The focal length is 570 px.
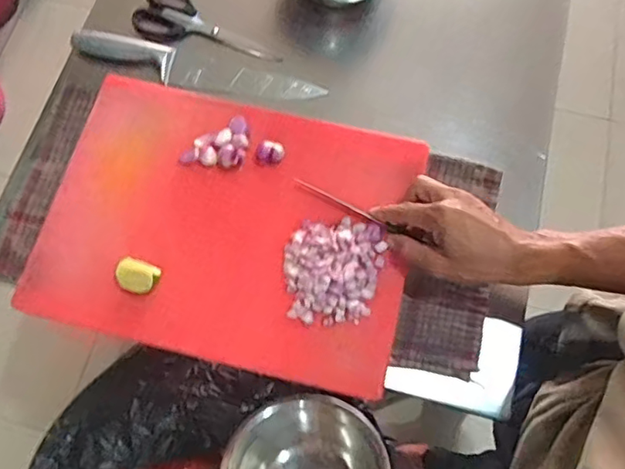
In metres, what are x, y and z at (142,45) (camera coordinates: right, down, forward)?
(-0.210, -0.232, 0.693)

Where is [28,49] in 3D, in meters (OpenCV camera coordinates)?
(-0.896, -0.583, 1.766)

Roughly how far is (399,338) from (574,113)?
134.0 cm

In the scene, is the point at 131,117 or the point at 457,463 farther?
the point at 457,463

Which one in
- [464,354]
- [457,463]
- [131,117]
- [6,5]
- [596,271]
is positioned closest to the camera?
[596,271]

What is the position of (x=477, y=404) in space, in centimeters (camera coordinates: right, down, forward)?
(16.7, 17.2, 58.1)

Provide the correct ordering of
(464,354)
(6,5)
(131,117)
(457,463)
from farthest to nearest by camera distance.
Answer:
(6,5) > (457,463) > (131,117) > (464,354)

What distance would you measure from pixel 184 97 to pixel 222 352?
0.298m

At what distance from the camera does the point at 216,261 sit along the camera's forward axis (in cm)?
59.8

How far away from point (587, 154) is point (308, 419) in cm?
146.8

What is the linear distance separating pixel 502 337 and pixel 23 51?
174.2 cm

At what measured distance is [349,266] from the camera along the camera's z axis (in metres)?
0.579

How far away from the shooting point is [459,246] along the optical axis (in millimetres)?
536

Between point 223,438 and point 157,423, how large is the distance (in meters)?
0.097

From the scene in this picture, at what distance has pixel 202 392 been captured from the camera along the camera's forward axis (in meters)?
0.804

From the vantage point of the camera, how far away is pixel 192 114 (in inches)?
25.66

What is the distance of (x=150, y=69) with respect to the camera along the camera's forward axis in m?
0.701

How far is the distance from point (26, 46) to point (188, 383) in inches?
56.84

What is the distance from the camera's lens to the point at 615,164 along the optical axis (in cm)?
178.1

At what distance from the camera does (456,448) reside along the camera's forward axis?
47.36 inches

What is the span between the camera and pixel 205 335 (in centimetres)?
57.4

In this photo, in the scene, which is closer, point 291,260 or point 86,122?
point 291,260

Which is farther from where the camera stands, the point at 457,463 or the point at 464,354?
the point at 457,463
